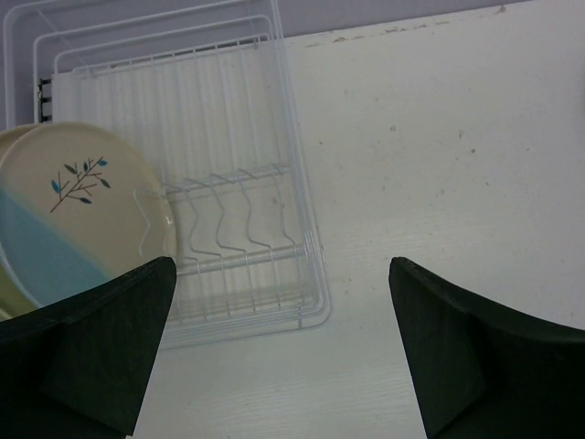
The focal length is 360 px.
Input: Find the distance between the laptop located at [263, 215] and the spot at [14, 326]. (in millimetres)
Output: not visible
Input: Please tell me the depth of the pale blue segment as seen from the camera. (in millimetres)
Output: 291 millimetres
